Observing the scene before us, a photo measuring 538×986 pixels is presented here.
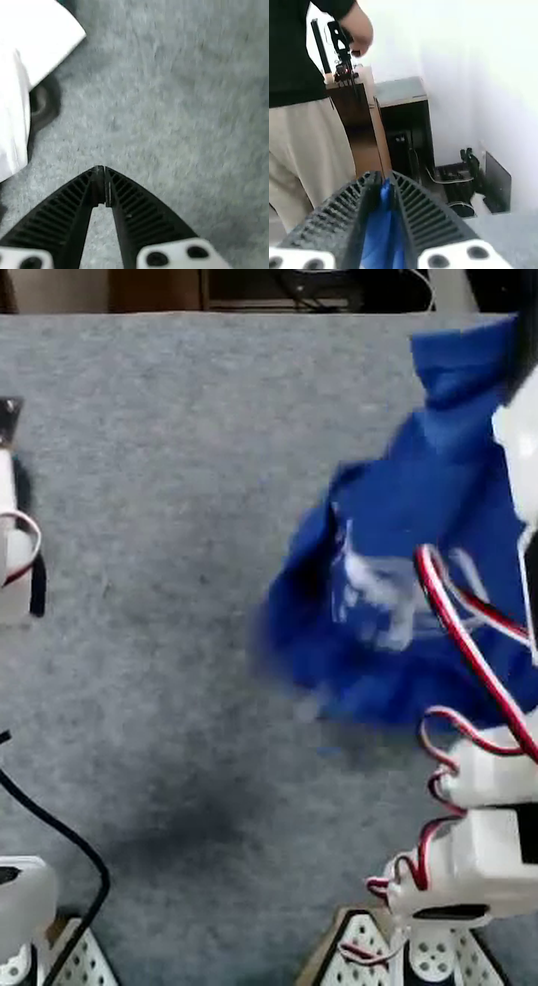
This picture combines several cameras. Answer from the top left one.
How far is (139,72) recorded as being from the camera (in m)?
0.224

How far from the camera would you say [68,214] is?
0.096m

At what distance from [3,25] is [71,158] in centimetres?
12.6

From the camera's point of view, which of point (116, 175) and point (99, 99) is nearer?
point (116, 175)

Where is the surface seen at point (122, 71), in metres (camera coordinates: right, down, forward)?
(-0.011, -0.055, 0.223)

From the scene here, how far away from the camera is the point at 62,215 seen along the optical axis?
9.3cm

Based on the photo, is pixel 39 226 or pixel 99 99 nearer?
pixel 39 226

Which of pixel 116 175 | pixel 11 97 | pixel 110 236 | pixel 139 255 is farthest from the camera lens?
pixel 110 236

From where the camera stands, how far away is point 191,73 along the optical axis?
0.225 metres

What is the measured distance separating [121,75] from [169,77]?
0.043 metres

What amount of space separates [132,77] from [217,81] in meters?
0.074

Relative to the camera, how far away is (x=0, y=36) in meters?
0.195

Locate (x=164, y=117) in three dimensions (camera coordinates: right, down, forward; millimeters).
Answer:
(27, -15, 230)

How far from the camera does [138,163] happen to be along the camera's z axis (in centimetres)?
23.8

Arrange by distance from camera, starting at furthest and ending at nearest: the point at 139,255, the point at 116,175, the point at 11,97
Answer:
the point at 11,97 → the point at 116,175 → the point at 139,255

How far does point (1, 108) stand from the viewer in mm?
201

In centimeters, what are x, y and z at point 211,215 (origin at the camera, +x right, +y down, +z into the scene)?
(7.2, 7.7, 25.1)

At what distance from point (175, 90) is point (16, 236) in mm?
178

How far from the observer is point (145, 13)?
0.217 m

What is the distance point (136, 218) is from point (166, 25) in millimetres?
178

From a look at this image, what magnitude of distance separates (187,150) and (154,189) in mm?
48

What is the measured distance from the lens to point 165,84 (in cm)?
22.5
